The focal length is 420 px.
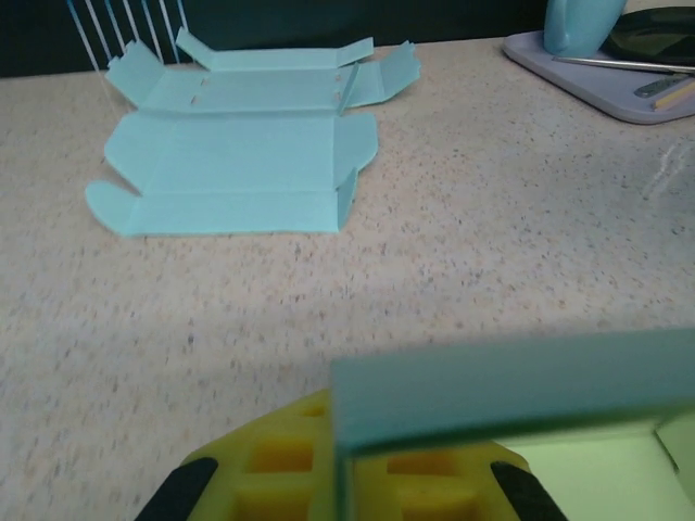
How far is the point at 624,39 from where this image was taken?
48.0cm

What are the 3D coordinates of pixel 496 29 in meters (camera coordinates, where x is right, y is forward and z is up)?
(0.196, 0.551, 0.303)

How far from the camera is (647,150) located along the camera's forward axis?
35.2 centimetres

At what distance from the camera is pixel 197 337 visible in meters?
0.23

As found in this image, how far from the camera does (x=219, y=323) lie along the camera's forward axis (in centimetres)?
23.3

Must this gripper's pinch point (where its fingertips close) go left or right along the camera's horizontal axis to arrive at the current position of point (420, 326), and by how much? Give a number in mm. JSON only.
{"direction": "right", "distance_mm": 39}

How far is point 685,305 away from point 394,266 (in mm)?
166

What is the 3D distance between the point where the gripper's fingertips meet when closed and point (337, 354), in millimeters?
127

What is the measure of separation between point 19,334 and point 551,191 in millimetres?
355

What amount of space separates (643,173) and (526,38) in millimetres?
275

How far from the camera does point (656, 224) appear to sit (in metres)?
0.29

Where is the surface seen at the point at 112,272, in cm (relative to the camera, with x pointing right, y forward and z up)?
(-14.7, 26.2, -0.8)

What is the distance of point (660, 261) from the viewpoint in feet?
0.86

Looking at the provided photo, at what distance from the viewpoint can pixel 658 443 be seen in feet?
0.63

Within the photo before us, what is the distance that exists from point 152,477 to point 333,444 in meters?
0.15

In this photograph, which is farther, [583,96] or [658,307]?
[583,96]

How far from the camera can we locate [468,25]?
1.773 feet

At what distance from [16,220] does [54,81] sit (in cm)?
25.8

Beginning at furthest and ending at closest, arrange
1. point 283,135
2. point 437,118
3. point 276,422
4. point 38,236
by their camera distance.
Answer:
point 437,118
point 283,135
point 38,236
point 276,422

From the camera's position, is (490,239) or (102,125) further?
(102,125)

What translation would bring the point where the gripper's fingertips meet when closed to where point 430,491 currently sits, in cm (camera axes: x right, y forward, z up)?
(1.0, -3.7, 0.3)

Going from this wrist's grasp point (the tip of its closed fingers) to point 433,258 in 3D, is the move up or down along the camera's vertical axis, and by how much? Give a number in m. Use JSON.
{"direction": "up", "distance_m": 0.035}

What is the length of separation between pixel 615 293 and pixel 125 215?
318mm

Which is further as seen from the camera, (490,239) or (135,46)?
(135,46)

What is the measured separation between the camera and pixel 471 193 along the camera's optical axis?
0.31 m

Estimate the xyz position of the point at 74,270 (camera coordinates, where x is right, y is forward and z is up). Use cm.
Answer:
(-17.2, 26.4, -0.7)

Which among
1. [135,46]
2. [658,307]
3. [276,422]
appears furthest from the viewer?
[135,46]
